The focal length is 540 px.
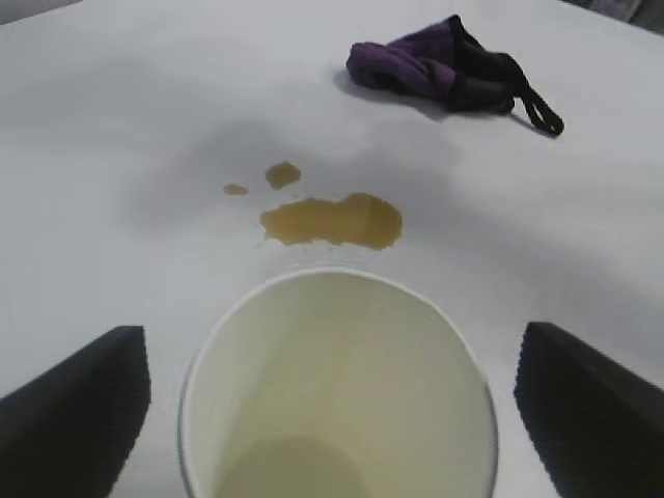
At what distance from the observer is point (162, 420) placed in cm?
19.2

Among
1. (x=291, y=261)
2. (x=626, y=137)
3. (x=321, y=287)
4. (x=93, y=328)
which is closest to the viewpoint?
(x=321, y=287)

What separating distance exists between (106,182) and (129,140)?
0.04m

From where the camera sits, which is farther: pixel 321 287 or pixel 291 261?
pixel 291 261

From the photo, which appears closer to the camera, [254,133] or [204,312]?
[204,312]

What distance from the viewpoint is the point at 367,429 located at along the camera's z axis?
192mm

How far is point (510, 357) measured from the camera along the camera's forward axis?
0.799ft

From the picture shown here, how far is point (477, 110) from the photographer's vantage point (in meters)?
0.38

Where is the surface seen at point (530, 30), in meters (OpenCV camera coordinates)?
(0.192, -0.204, 0.538)

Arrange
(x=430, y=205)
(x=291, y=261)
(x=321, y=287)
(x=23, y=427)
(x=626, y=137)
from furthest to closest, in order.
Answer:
(x=626, y=137), (x=430, y=205), (x=291, y=261), (x=321, y=287), (x=23, y=427)

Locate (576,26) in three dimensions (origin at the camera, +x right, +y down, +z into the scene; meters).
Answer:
(0.254, -0.224, 0.578)

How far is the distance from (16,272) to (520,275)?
0.779ft

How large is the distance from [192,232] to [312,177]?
8.0 cm

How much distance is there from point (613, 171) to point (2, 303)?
1.188ft

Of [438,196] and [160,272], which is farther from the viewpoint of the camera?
[438,196]

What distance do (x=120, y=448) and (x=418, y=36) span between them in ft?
1.12

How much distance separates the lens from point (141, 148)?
0.996ft

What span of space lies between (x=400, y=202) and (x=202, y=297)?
0.421 feet

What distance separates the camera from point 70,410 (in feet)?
0.30

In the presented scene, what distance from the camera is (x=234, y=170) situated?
304 millimetres

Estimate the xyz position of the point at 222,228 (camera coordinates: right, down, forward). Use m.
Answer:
(-0.058, -0.003, 0.269)

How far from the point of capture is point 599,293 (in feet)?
0.93

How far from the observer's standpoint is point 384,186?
0.32 m
